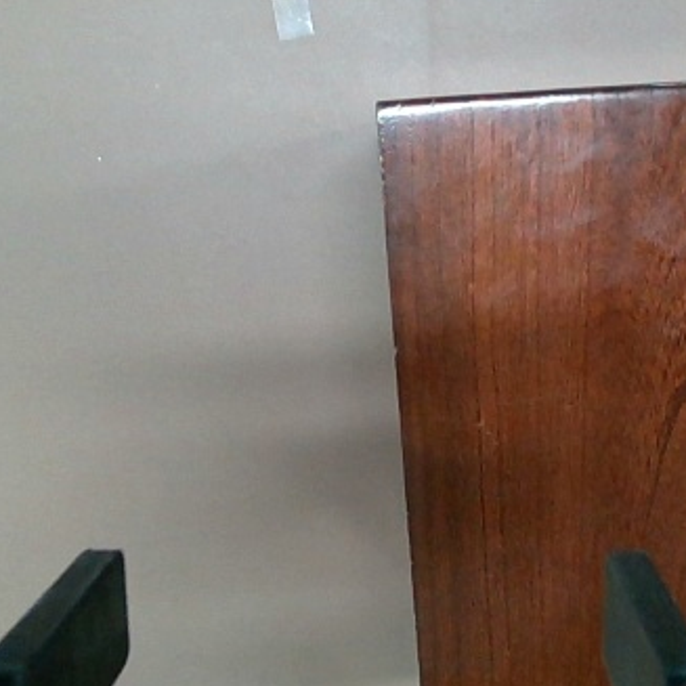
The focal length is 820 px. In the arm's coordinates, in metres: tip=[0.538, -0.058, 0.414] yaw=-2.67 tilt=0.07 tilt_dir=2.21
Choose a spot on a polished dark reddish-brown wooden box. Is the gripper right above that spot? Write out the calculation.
Polished dark reddish-brown wooden box: pixel (663, 391)
Spot straight below the gripper: (389, 333)
Offset right in the picture ≈ 0.127 m
Offset up in the picture ≈ -0.031 m
Picture right, in the arm's axes = (cos(yaw), sin(yaw)) = (cos(-2.67), sin(-2.67)) = (-0.891, -0.454)
Picture up, in the arm's axes = (-sin(yaw), cos(yaw)) = (0.454, -0.891)
Move = offset right · picture right + offset up · picture up = 0.127 · (-0.891, -0.454) + (-0.031) · (0.454, -0.891) = (-0.127, -0.030) m
New position = tip + move = (0.538, -0.058) + (-0.127, -0.030) = (0.411, -0.088) m
Distance to move = √((-0.127)² + (-0.030)²) = 0.130 m
Lined up (within 0.02 m)? 0.130 ≥ 0.02, so no
